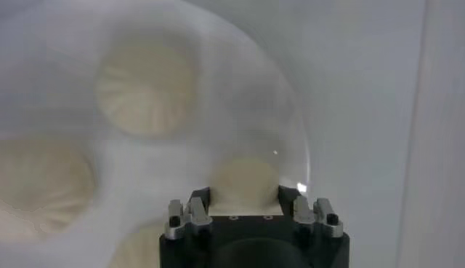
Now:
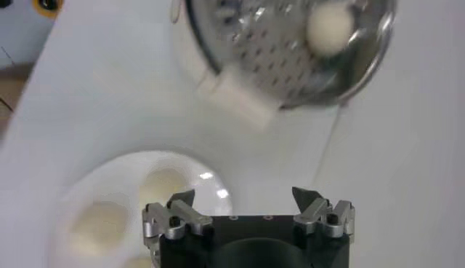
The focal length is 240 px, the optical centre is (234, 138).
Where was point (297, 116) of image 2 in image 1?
out of view
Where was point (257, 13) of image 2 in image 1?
out of view
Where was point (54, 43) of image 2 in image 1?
out of view
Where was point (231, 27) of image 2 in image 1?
out of view
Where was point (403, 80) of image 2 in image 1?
out of view
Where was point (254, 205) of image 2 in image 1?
[328, 95]
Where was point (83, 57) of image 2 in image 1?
out of view
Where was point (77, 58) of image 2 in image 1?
out of view
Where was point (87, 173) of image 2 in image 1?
out of view
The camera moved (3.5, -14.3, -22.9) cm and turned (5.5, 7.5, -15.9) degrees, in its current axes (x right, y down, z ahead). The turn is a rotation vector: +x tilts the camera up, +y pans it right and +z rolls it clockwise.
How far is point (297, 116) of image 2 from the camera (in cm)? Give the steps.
In image 1: out of view, so can't triangulate
Depth by eye ≈ 55.3 cm
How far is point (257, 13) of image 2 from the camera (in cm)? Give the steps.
In image 1: out of view, so can't triangulate
Depth by eye ≈ 33.2 cm
